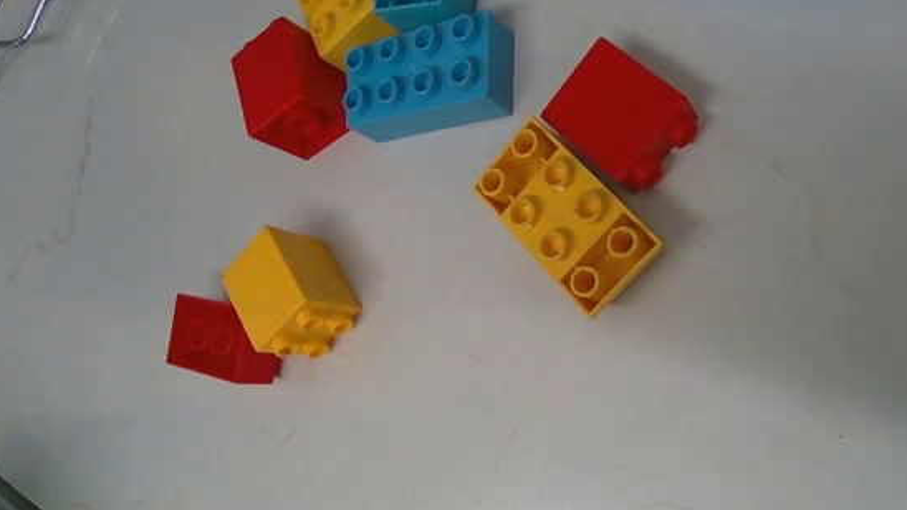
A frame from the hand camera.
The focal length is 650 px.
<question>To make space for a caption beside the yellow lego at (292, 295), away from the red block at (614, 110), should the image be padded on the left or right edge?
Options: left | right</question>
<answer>left</answer>
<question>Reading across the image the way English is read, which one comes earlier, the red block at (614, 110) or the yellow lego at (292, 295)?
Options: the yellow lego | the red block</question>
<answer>the yellow lego</answer>
